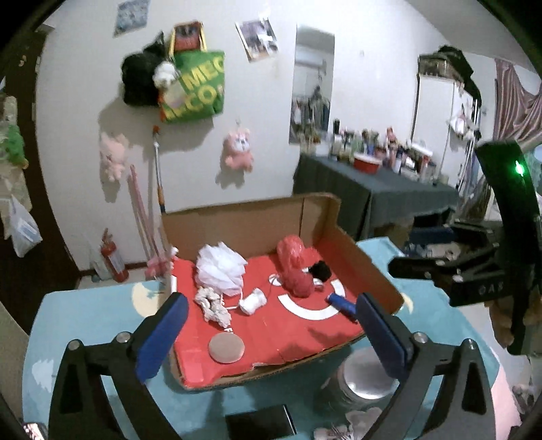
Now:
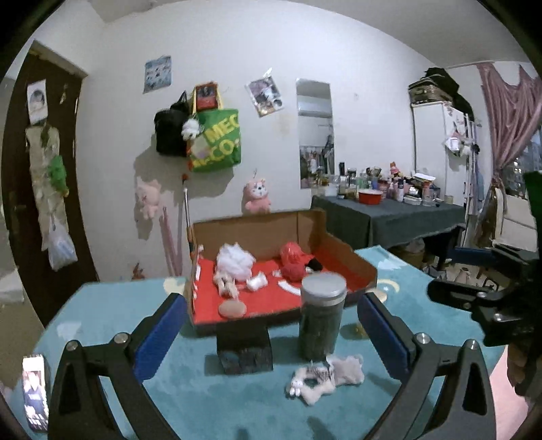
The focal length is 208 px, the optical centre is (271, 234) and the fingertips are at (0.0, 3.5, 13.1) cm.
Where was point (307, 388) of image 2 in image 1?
out of view
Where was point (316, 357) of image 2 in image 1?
[334, 412]
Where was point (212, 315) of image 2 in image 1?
[201, 358]
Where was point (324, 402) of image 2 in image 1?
out of view
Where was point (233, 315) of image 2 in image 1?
[228, 359]
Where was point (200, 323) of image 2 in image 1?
[189, 386]
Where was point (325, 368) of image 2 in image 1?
[344, 426]
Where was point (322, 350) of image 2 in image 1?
[342, 407]
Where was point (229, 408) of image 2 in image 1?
out of view
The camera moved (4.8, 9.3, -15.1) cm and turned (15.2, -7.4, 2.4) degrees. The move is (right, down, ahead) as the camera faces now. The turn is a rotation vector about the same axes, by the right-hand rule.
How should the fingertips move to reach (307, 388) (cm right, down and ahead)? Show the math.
Same point in image 1: out of view, so can't triangulate
Depth ≈ 20.5 cm
Right of the camera ≈ 4.4 cm
Down from the camera ≈ 19.2 cm
From the fingertips = (right, down, depth) - fingertips = (4.4, 19.2, 20.5) - (0.0, 3.5, 13.1) = (4.4, 15.7, 7.4) cm
Between the fingers? no
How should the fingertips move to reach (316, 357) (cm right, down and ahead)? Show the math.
Same point in image 1: (334, 412)
Lens distortion: too large to triangulate
Depth ≈ 25.3 cm
Right of the camera ≈ 6.3 cm
Down from the camera ≈ 17.3 cm
From the fingertips = (right, down, depth) - fingertips = (6.3, 17.3, 25.3) - (0.0, 3.5, 13.1) = (6.3, 13.8, 12.2) cm
Between the fingers? no
